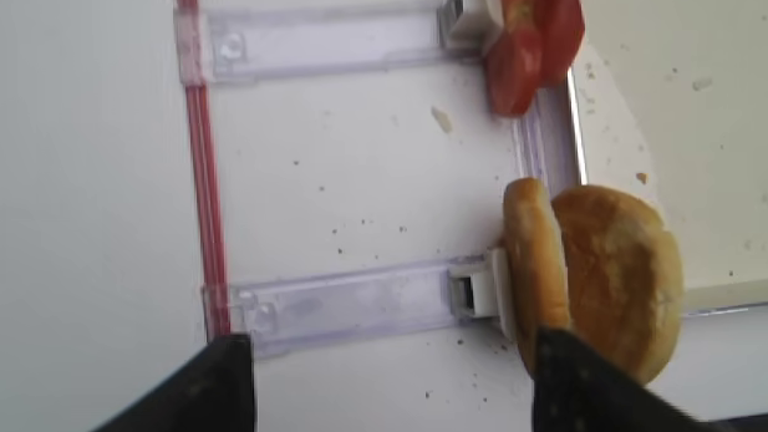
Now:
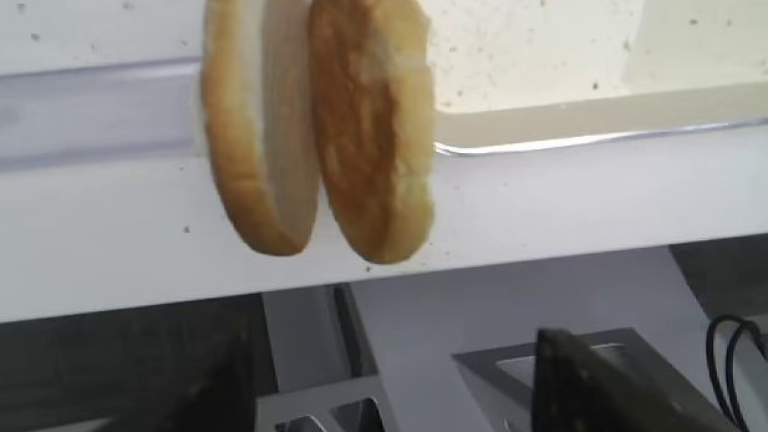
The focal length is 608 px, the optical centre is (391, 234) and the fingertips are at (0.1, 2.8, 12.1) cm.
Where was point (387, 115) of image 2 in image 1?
[641, 263]
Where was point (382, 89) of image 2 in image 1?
[634, 248]
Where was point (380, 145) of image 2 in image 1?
[631, 288]
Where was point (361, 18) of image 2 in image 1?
[607, 210]
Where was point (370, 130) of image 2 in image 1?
[617, 283]
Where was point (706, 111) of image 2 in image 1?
out of view
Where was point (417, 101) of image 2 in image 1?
[668, 249]
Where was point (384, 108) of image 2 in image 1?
[635, 262]
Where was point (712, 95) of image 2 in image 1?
out of view
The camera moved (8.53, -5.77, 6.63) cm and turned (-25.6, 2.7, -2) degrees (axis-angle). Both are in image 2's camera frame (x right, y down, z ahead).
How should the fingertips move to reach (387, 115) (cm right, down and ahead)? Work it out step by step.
Match in image 1: (641, 263)
Lens distortion: small
Without the rotation = (641, 263) rotated by (25.6, -2.7, 2) degrees = (630, -11)
Disparity in x = 630 - 387 = 243 px
Pixels from centre = 630 - 391 = 239 px
Depth = (focal length * move right - pixels from centre * move ahead) / disparity = (608 * 8.53 - 239 * 6.63) / 243 = (5186.24 - 1584.57) / 243 = 3601.67 / 243 = 14.8 cm
Right of the camera = (x - centre x) * depth / focal length = (387 - 391) * 14.8 / 608 = -0.1 cm
Down from the camera = (y - centre y) * depth / focal length = (115 - 234) * 14.8 / 608 = -2.9 cm
From the fingertips = (right, down, depth) - fingertips = (-0.1, -2.9, 14.8) - (0.1, 2.8, 12.1) = (-0.2, -5.7, 2.7) cm
Between the fingers? no
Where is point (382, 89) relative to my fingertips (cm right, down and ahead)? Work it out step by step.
Match in image 1: (634, 248)
Lens distortion: small
Without the rotation = (634, 248) rotated by (25.6, -2.7, 2) degrees = (626, -29)
Disparity in x = 626 - 382 = 244 px
Pixels from centre = 626 - 391 = 235 px
Depth = (focal length * move right - pixels from centre * move ahead) / disparity = (608 * 8.53 - 235 * 6.63) / 244 = (5186.24 - 1558.05) / 244 = 3628.19 / 244 = 14.9 cm
Right of the camera = (x - centre x) * depth / focal length = (382 - 391) * 14.9 / 608 = -0.2 cm
Down from the camera = (y - centre y) * depth / focal length = (89 - 234) * 14.9 / 608 = -3.6 cm
From the fingertips = (right, down, depth) - fingertips = (-0.2, -3.6, 14.9) - (0.1, 2.8, 12.1) = (-0.3, -6.4, 2.8) cm
Between the fingers? no
